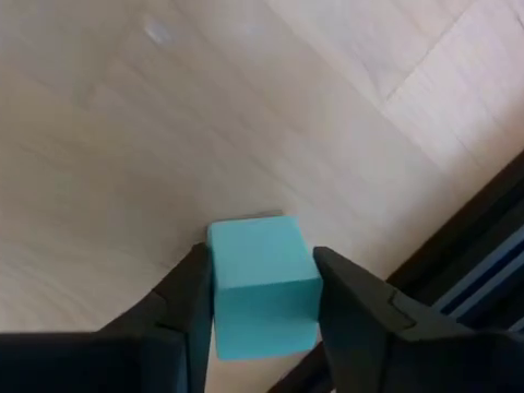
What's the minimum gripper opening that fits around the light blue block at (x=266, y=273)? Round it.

3 cm

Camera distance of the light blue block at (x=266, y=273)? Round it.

9 cm

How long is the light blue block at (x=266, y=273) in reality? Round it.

4 cm

